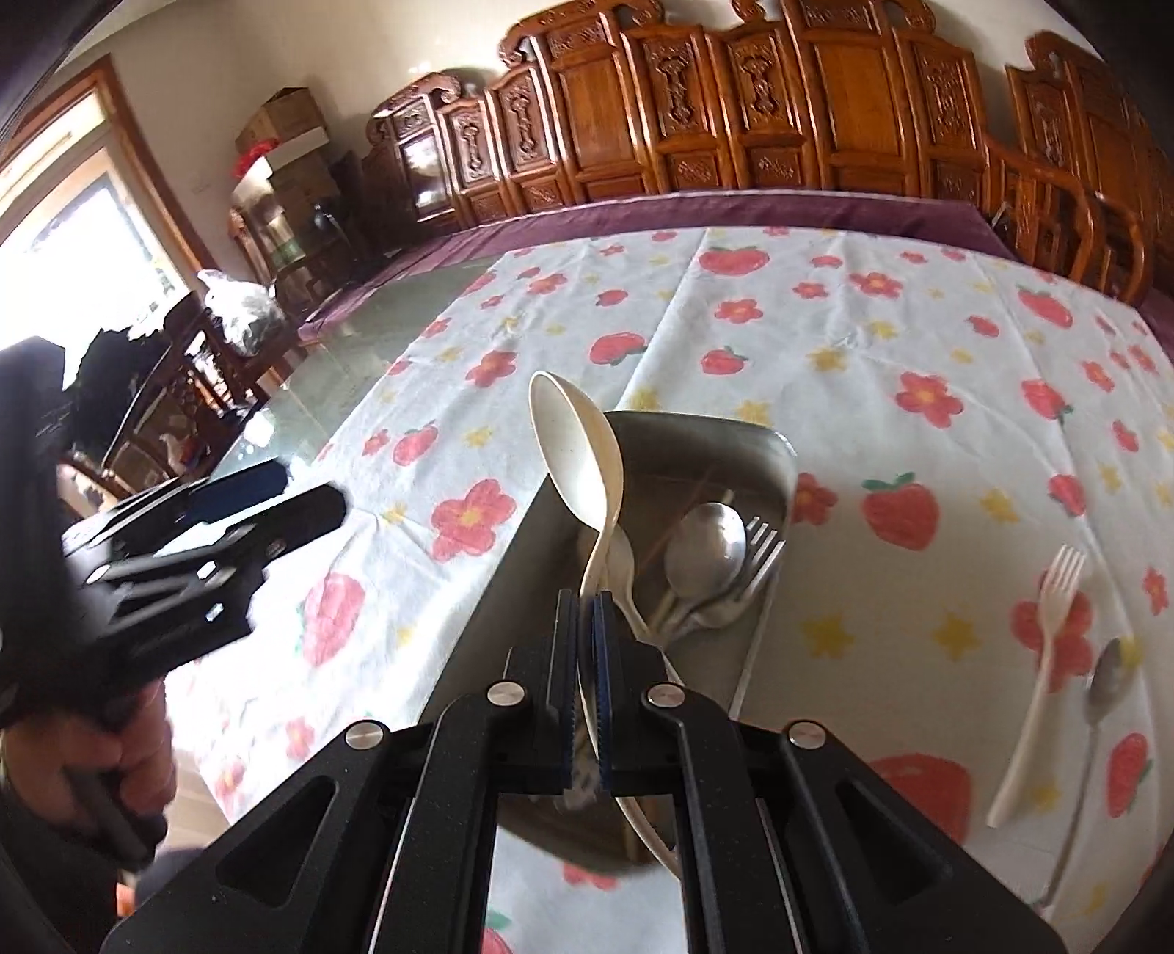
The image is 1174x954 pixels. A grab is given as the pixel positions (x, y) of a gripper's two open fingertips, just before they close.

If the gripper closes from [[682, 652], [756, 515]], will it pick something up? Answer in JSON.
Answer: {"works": false, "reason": "slips"}

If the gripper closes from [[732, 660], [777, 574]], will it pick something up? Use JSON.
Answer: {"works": false, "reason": "finger_hits_object"}

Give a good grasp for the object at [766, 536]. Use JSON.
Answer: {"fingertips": [[663, 535], [789, 638]]}

